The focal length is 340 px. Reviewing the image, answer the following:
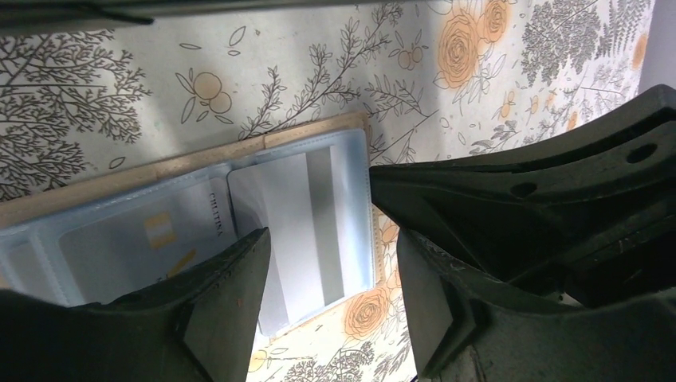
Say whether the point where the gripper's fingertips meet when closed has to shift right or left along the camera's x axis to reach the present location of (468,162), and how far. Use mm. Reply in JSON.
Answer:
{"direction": "right", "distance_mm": 58}

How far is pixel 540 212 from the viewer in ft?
0.39

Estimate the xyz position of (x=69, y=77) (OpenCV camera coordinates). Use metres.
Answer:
(-0.081, -0.035, 0.102)

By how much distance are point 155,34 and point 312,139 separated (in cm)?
7.2

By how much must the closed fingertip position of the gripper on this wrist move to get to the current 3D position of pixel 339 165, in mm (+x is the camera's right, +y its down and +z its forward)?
(2, -33, 17)

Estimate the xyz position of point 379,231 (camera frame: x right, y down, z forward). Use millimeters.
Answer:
(24, 22, 208)

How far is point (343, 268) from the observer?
184 millimetres

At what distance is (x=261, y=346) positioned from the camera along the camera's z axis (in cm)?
17.5

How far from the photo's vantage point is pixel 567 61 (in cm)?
30.1

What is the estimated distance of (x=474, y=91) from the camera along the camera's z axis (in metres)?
0.23

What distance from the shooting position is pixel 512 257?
0.468 ft

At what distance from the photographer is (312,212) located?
0.16 metres

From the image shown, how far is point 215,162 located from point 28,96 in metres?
0.06

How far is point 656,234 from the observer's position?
96mm

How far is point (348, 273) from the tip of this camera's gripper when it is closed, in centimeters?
4.6

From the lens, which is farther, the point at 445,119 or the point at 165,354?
the point at 445,119

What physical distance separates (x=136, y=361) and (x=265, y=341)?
0.12m

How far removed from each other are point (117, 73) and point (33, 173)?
0.04 m

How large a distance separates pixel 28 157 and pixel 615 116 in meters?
0.19

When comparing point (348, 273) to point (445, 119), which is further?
point (445, 119)

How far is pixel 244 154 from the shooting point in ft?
0.47

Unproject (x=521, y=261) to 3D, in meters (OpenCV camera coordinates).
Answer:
(0.074, 0.027, 0.138)

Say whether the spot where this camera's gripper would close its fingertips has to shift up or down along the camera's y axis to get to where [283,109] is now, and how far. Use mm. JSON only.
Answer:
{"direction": "up", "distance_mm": 55}

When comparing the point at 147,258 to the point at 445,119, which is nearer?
the point at 147,258

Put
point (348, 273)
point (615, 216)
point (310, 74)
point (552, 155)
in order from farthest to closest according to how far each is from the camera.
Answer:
1. point (348, 273)
2. point (310, 74)
3. point (552, 155)
4. point (615, 216)

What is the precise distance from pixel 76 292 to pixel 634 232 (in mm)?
174

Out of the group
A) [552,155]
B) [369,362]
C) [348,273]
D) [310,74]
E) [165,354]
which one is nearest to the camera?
[165,354]
